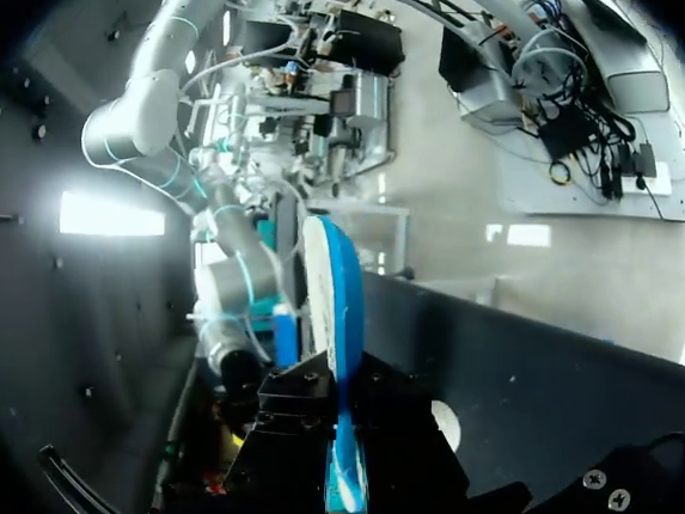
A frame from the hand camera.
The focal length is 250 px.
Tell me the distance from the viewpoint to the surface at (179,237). Roughly 517cm.
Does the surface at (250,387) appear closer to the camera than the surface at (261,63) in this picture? yes
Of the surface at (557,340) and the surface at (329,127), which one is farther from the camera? The farther one is the surface at (329,127).
